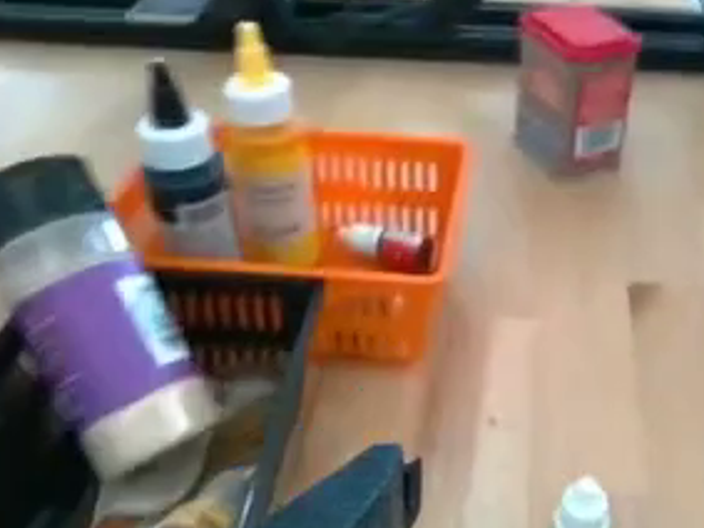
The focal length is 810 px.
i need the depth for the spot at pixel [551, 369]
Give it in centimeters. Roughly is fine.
35 cm
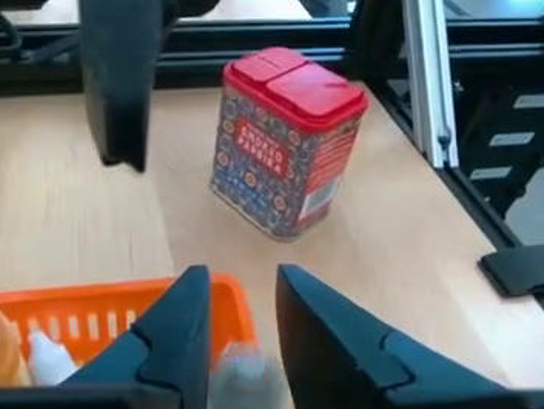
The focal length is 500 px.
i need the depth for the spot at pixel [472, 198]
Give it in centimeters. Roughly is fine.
34 cm
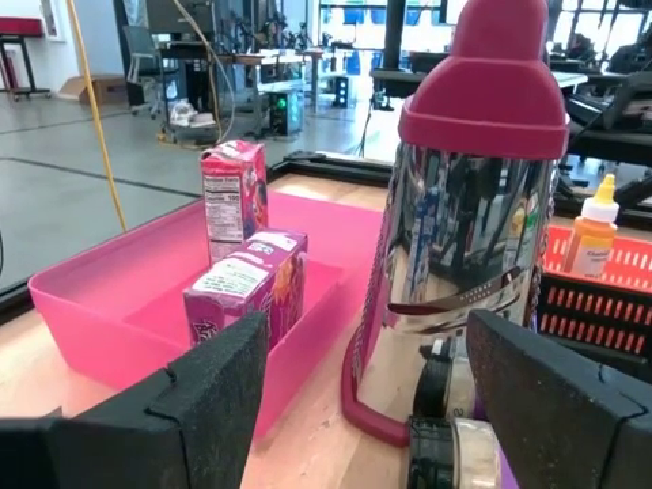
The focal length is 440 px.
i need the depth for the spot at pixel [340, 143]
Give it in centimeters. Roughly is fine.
406 cm
